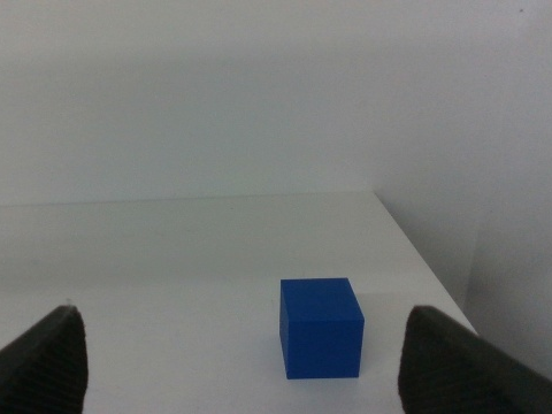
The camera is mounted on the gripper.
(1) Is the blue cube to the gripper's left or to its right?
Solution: Right
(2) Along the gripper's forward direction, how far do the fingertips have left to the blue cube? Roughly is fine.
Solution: 19 centimeters
